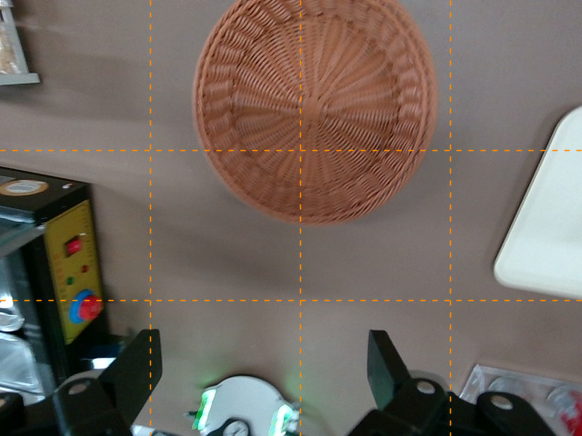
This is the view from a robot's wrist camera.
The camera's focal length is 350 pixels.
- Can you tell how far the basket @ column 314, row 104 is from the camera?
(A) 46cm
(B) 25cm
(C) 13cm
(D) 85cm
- A
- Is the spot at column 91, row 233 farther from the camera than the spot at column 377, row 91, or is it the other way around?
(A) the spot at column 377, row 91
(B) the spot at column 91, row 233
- B
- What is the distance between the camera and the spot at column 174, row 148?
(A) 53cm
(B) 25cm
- A
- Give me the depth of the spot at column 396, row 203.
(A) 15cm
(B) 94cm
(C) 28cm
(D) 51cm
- D
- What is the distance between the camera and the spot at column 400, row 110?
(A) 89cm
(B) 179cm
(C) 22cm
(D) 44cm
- D
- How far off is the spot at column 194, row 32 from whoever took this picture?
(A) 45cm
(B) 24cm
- A
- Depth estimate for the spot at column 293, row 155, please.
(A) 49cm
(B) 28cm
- A
